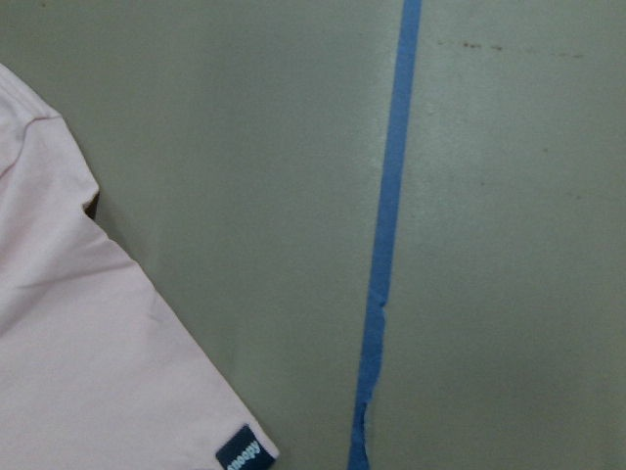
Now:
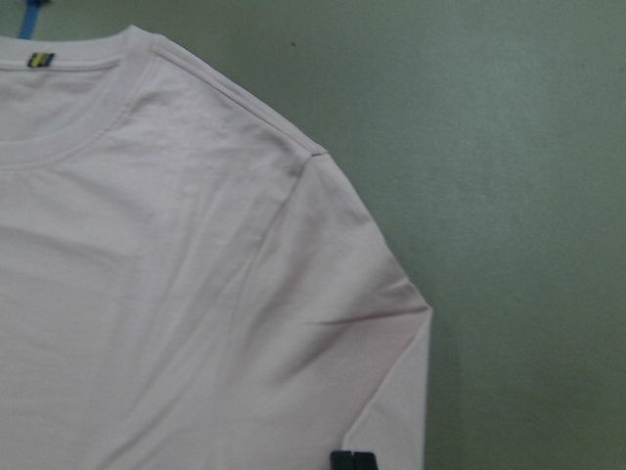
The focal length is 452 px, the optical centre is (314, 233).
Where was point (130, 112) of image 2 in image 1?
out of view
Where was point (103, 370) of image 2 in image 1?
out of view
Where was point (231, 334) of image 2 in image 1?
out of view
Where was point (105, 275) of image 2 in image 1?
out of view
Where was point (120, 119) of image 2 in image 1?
out of view
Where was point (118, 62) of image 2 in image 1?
out of view
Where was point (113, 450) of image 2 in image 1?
out of view
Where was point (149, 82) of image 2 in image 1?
out of view
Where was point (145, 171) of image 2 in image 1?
out of view
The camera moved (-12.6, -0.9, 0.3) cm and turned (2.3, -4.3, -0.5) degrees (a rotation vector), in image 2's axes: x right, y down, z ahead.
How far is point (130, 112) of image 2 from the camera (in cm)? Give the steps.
In image 1: out of view, so can't triangulate
Depth ≈ 27.8 cm
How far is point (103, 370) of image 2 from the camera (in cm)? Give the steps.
In image 1: out of view, so can't triangulate
Depth ≈ 23.5 cm
